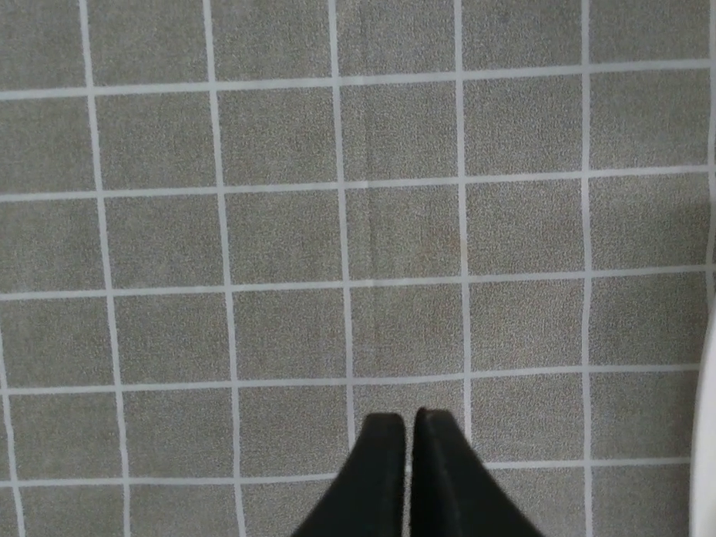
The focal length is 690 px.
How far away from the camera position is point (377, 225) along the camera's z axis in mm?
280

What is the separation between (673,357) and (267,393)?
6.53 inches

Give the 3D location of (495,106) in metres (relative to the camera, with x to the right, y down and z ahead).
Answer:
(0.054, -0.063, 0.272)

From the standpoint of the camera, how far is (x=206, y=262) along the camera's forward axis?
0.938 feet

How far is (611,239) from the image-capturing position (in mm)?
274

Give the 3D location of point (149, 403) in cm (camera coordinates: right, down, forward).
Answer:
(-8.7, 5.7, 29.4)

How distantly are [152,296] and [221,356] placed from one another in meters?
0.037

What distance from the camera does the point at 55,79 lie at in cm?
28.2

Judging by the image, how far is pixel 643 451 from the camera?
0.282 m

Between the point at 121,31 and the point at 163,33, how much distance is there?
0.017 metres

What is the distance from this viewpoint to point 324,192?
0.917ft

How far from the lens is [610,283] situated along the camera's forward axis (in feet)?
0.905

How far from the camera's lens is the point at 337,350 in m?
0.287

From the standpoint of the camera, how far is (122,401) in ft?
0.966

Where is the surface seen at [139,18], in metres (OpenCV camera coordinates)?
(-0.085, -0.098, 0.277)

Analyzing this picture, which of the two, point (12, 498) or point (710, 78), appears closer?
point (710, 78)

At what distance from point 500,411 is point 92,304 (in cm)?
17.4

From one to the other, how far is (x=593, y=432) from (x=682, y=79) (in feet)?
0.472

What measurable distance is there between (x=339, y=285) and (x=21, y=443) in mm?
152
